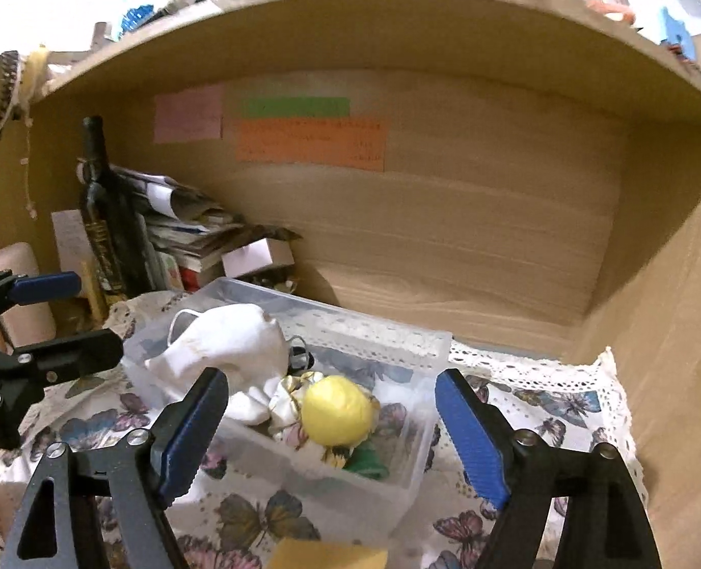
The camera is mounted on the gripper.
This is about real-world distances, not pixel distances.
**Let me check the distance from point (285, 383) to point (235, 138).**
0.346 m

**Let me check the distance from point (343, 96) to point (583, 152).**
0.303 m

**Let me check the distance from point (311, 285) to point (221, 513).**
0.333 m

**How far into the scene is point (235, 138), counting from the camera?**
0.391 m

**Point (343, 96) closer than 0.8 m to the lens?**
yes

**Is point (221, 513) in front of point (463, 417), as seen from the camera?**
no

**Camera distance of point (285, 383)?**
0.228 m

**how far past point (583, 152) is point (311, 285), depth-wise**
0.177 m

